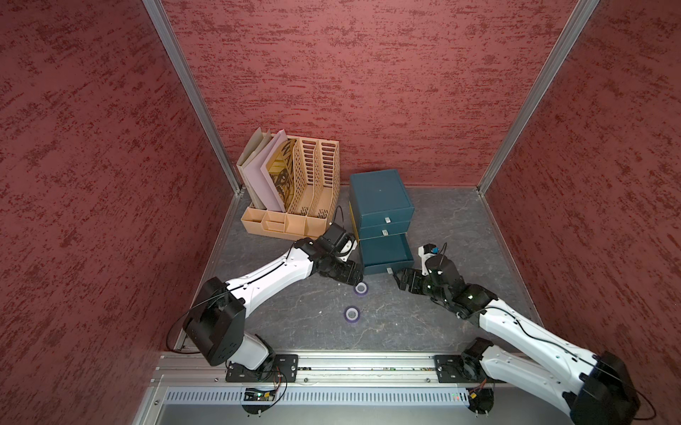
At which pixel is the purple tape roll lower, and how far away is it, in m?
(352, 314), 0.857 m
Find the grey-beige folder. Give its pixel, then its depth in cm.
(258, 143), 94.7 cm
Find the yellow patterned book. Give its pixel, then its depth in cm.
(281, 166), 99.1 cm
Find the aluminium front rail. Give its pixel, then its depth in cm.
(324, 379), 74.8 cm
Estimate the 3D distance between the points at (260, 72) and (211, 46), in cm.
15.4
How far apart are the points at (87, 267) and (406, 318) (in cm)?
84.6
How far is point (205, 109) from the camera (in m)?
0.955
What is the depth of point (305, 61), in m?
0.832
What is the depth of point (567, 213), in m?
0.796
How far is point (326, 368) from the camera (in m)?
0.769
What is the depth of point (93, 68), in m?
0.562
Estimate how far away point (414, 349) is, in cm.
79.7
